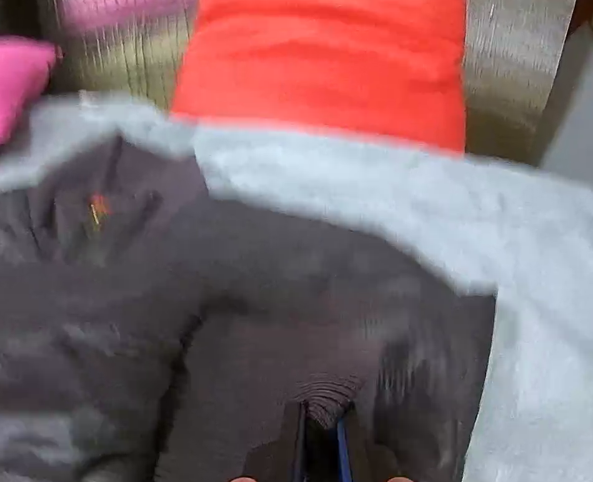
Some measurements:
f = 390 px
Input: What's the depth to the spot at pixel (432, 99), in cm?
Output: 45.4 cm
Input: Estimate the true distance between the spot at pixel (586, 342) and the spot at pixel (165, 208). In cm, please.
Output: 33.6 cm
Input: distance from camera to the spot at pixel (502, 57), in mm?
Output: 541 mm
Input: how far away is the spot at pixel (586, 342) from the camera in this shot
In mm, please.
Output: 214 mm
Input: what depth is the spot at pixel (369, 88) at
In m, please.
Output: 0.453 m
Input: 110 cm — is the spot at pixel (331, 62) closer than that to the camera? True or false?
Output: true
